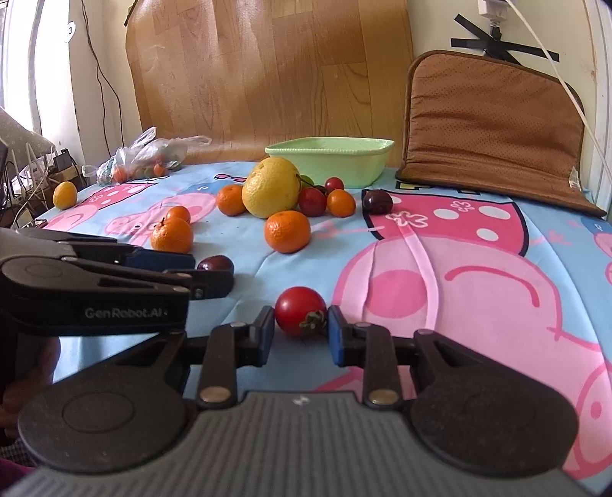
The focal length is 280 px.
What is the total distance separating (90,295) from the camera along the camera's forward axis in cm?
8.0

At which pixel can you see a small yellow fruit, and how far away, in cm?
(64, 195), 46.9 cm

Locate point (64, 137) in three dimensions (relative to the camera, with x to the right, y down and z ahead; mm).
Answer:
(-805, -373, 685)

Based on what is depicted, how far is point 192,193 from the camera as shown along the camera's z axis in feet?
1.379

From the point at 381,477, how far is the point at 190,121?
79.4 centimetres

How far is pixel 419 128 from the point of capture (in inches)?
18.21

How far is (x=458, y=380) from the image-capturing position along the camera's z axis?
0.053 meters

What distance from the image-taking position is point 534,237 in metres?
0.214

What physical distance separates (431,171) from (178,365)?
0.432 m

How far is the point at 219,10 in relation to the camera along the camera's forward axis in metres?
0.472

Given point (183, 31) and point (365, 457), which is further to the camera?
point (183, 31)

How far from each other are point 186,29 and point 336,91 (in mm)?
425

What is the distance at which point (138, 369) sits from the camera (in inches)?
2.33

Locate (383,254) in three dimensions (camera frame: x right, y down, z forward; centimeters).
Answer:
(6.8, 0.7, 22.1)

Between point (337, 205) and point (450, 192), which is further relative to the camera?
point (450, 192)

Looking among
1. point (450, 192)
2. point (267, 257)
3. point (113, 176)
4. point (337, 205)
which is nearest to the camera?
point (267, 257)

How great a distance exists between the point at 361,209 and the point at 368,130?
0.986 feet

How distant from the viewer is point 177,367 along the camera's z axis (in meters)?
0.073

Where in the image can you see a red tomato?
(301, 310)
